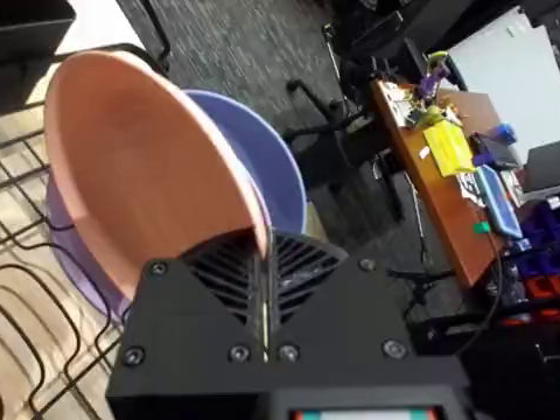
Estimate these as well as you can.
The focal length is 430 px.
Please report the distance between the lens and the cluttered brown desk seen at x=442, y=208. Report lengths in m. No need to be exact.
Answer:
1.3 m
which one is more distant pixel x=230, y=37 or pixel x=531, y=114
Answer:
Pixel x=531, y=114
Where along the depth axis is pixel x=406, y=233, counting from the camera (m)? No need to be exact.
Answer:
2.8 m
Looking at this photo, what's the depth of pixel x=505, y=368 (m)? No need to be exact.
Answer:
1.8 m
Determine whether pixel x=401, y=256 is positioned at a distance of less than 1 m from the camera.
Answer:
No
